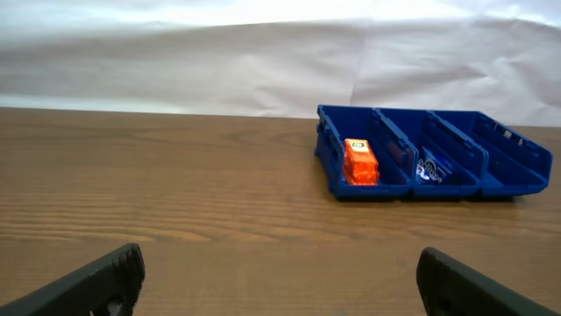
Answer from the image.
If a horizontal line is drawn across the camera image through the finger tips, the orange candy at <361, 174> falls above it.
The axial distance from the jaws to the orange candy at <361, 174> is 29.0 centimetres.
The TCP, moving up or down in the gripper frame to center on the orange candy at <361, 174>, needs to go 12.7 centimetres down.
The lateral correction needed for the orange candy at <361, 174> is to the right.
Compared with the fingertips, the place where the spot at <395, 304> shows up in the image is lower.
